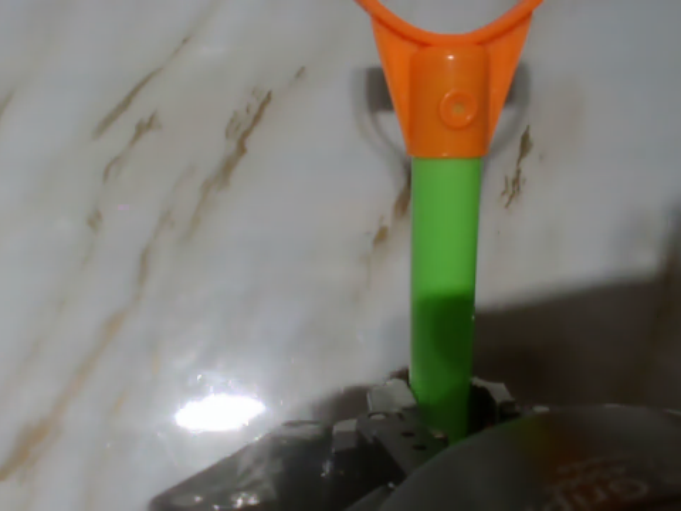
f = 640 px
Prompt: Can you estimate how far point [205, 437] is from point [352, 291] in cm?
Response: 9.8 centimeters

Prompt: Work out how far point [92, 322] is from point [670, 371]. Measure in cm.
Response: 27.9 centimeters

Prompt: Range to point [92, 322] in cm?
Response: 30.7 centimeters

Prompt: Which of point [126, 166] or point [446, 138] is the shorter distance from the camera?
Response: point [446, 138]

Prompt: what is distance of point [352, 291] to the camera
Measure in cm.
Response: 31.5 centimeters

